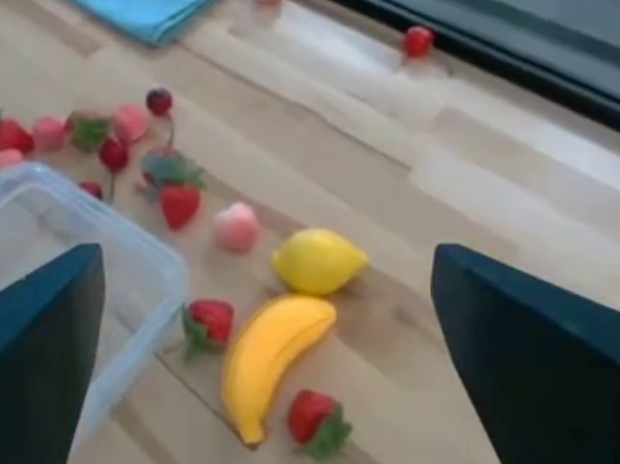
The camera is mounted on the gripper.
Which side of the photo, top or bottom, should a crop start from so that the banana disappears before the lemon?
bottom
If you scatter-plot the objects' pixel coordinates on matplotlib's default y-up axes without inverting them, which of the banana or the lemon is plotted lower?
the lemon
